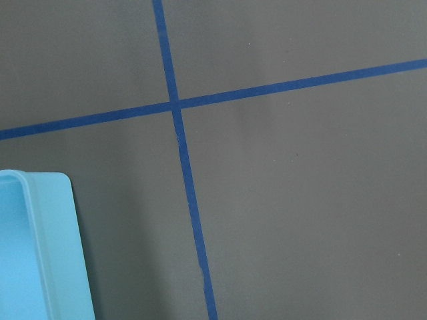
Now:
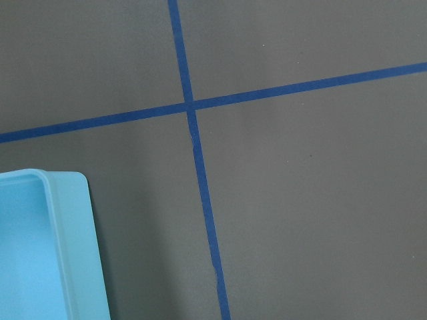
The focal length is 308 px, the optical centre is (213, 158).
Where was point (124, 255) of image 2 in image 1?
[109, 257]
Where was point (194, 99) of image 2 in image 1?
[179, 98]
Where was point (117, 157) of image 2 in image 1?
[101, 157]
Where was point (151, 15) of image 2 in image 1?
[135, 12]
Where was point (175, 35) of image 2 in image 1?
[159, 33]
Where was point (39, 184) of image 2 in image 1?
[18, 185]
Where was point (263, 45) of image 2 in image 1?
[248, 43]
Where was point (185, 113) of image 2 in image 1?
[170, 112]
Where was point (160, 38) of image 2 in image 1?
[144, 36]
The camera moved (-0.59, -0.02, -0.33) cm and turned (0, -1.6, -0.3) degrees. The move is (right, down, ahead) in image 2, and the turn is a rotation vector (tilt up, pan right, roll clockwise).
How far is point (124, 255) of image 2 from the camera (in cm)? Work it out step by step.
Same point in image 1: (109, 257)
Lens distortion: small
With the camera's turn undone = (109, 257) rotated by (0, 1.6, 0.3) degrees = (118, 256)
Disparity in x = 118 − 124 = -6 px, too small to triangulate
Estimated depth ≈ 35.0 cm
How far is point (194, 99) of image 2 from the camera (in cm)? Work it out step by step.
Same point in image 1: (179, 98)
Lens distortion: small
With the camera's turn undone = (179, 98) rotated by (0, 1.6, 0.3) degrees = (188, 98)
Disparity in x = 188 − 194 = -6 px, too small to triangulate
Estimated depth ≈ 34.8 cm
